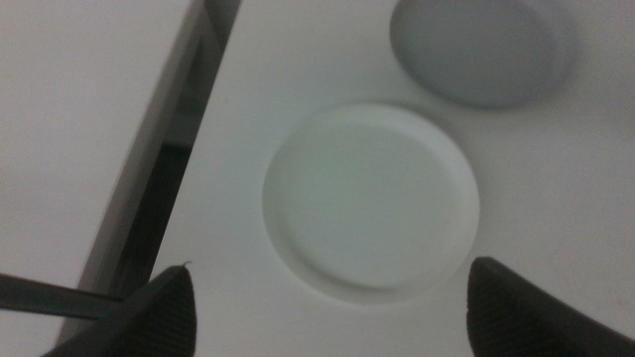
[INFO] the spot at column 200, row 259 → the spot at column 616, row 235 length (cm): 35.2
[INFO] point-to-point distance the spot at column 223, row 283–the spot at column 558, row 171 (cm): 30.9
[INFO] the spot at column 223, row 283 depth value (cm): 37.5
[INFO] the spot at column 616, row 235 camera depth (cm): 38.0
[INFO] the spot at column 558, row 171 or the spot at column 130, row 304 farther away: spot at column 558, row 171
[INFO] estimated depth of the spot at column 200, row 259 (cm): 38.3
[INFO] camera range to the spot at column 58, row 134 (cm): 43.1
